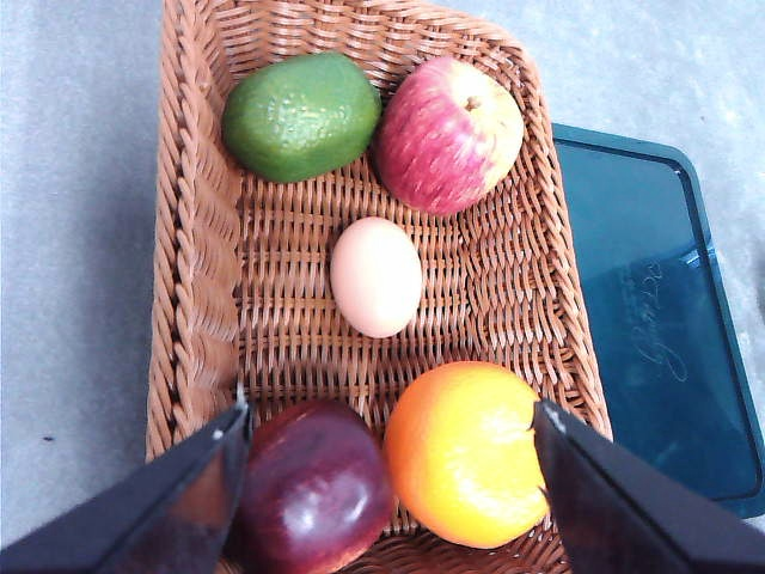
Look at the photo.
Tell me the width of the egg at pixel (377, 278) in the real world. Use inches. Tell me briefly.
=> My estimate is 1.7 inches.
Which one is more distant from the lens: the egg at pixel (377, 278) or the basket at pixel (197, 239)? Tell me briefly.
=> The egg, I'd say.
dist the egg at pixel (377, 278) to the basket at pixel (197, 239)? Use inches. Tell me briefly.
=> Around 3.2 inches, point to point.
